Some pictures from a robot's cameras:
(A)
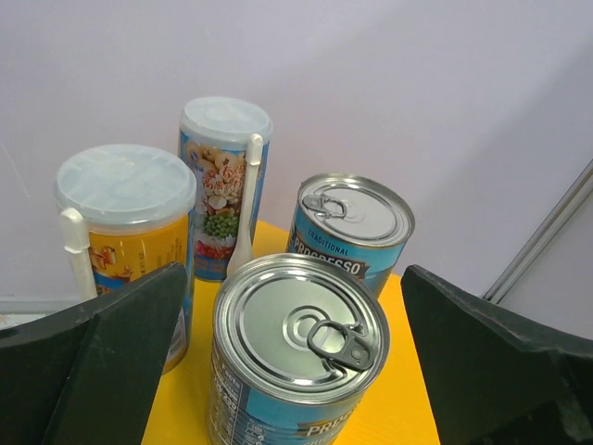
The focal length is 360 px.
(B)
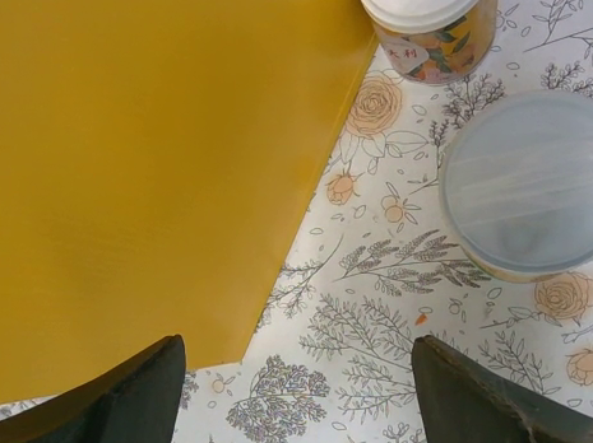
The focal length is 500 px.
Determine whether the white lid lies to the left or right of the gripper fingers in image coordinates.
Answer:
right
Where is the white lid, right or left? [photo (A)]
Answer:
left
